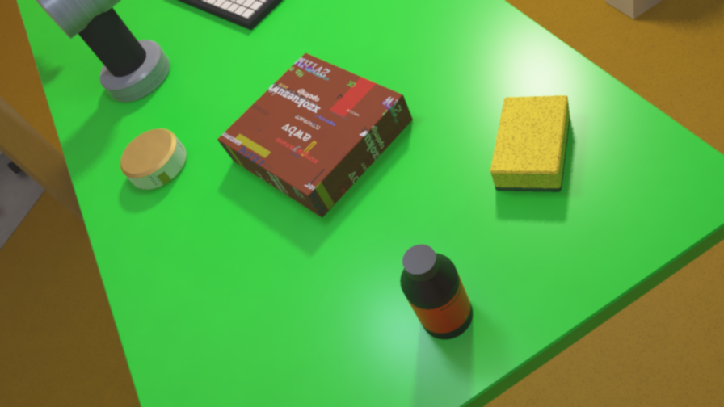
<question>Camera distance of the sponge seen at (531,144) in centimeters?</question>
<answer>~71.0 cm</answer>
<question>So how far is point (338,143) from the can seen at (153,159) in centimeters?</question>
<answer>~27.1 cm</answer>
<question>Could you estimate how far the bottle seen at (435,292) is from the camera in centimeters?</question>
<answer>~59.0 cm</answer>
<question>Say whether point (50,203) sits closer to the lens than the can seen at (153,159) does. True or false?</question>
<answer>False</answer>
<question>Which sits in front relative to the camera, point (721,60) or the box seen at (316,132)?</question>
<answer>The box seen at (316,132)</answer>
